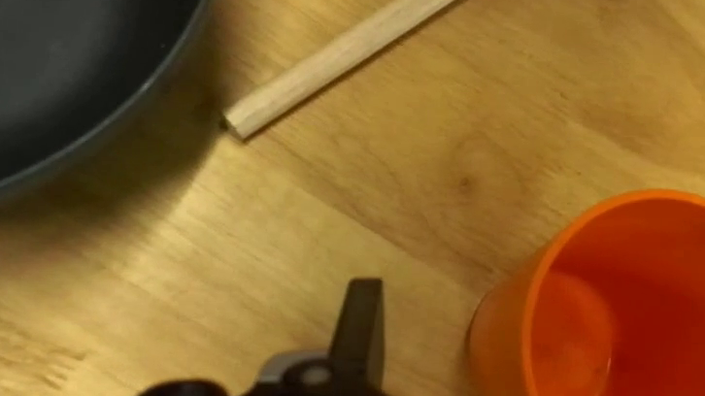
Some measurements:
The range from the camera to the surface at <331, 307> is 0.239 m.
Of the surface at <291, 367> and the surface at <62, 103>, the one sitting further away is the surface at <62, 103>.
The surface at <407, 307> is at a depth of 0.241 m.
The estimated depth of the surface at <433, 49> from the camera is 0.261 m.
The surface at <0, 230> sits 0.232 m from the camera.
The surface at <244, 239> has a depth from the camera of 0.240 m.
